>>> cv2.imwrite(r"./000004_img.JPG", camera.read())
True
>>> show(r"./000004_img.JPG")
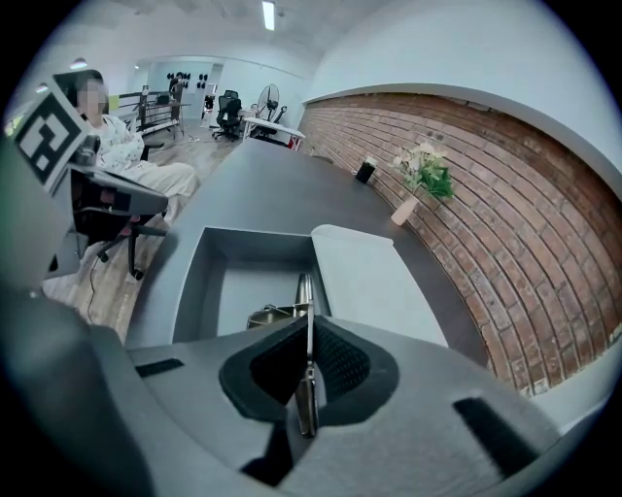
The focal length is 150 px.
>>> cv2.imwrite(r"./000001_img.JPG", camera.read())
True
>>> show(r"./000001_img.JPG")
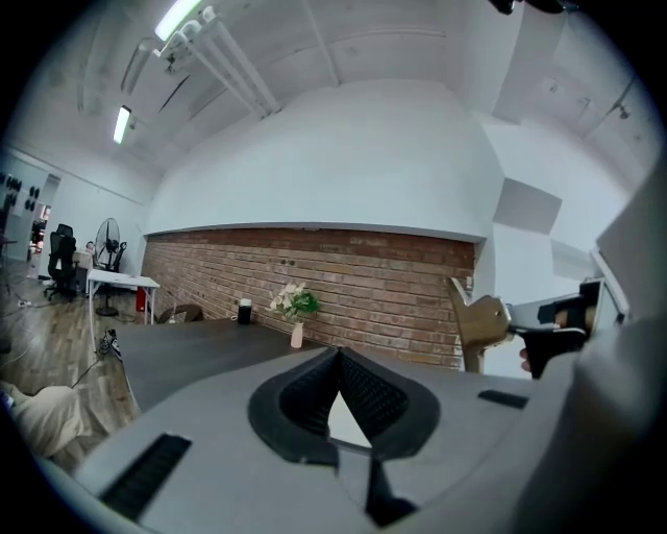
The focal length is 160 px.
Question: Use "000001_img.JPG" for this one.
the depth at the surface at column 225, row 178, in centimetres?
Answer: around 120.6 centimeters

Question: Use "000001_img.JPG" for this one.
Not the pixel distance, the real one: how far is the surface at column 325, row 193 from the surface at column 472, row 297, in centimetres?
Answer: around 99.4 centimeters

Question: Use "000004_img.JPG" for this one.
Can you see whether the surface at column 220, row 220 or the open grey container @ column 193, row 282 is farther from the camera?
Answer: the surface at column 220, row 220

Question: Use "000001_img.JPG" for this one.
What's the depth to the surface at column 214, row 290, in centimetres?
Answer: around 119.3 centimeters

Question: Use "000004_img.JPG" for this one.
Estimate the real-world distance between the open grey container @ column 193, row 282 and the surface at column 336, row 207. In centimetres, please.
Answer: around 38.6 centimeters

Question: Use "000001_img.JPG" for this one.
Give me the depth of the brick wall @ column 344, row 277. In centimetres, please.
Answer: around 88.4 centimeters

